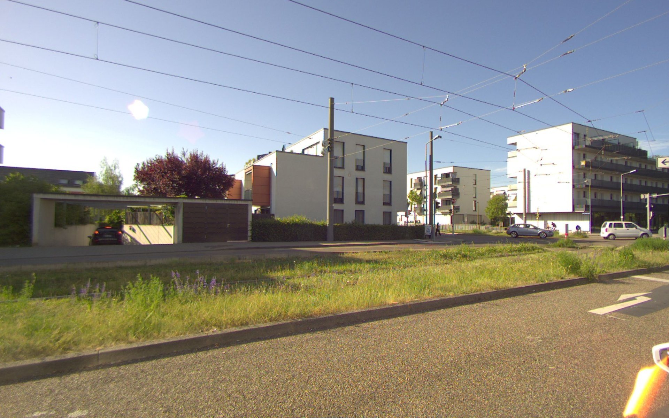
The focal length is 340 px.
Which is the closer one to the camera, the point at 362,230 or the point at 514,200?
the point at 362,230

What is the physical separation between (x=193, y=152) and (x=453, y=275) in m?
26.1

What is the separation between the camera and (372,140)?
31961 mm

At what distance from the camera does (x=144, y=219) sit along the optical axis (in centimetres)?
2757

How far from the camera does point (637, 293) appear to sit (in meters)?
6.69

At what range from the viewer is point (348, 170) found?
30471 millimetres

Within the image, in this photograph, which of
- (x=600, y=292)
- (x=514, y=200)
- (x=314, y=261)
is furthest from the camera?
(x=514, y=200)

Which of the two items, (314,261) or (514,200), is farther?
(514,200)

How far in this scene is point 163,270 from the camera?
9117 mm

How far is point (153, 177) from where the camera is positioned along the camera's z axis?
28.8m

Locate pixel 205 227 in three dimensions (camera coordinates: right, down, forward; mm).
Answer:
(-7989, 928, 20783)

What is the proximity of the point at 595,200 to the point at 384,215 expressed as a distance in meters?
44.7

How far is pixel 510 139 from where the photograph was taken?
61.5m

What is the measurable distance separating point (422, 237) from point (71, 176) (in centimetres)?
6264

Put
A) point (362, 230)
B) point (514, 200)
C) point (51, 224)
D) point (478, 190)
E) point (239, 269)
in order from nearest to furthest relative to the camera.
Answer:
point (239, 269) → point (51, 224) → point (362, 230) → point (514, 200) → point (478, 190)

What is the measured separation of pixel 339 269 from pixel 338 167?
20.7 meters

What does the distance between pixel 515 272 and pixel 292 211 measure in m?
21.1

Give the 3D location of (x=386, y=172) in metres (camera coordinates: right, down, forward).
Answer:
(4.71, -3.59, 32.77)

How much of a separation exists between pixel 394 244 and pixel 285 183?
1112 cm

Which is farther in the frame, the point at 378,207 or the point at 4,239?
the point at 378,207

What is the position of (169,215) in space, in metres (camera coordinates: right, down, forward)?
(-12.62, 0.32, 25.77)

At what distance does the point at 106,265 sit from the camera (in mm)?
10186

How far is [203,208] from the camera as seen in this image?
68.1ft
